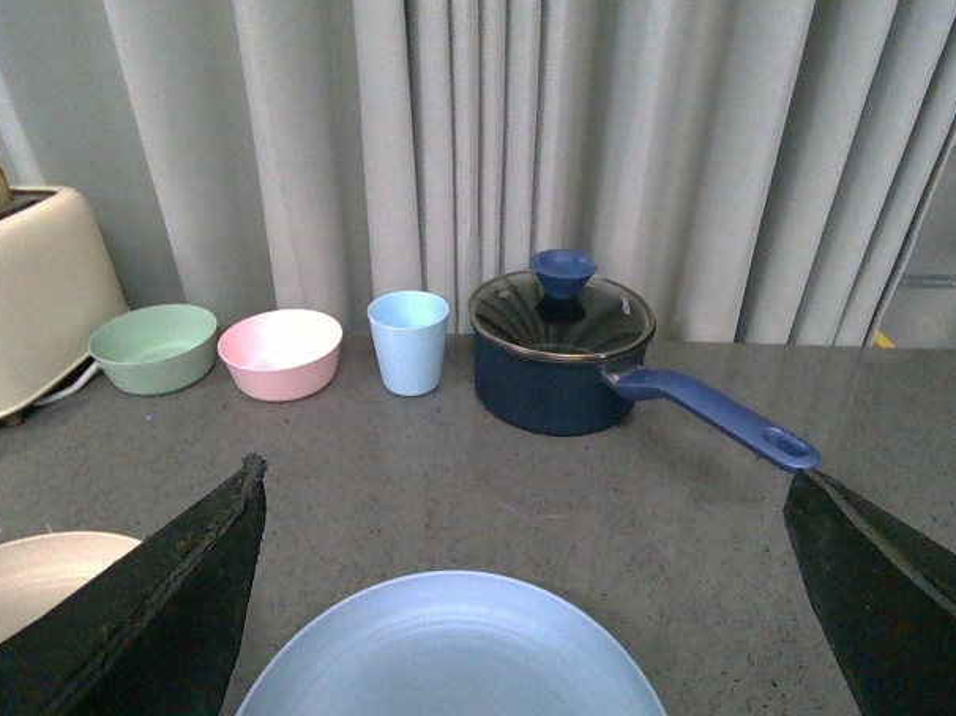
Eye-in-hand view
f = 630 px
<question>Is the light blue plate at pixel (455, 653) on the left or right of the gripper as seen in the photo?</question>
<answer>left</answer>
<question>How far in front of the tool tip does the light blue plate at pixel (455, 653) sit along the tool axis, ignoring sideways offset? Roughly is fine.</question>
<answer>0.15 m</answer>
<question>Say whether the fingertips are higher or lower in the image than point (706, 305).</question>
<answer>lower</answer>
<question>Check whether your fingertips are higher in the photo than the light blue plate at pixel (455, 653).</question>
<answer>yes</answer>
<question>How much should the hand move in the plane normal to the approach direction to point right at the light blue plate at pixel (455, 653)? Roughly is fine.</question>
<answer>left 0.02 m; down 0.27 m</answer>
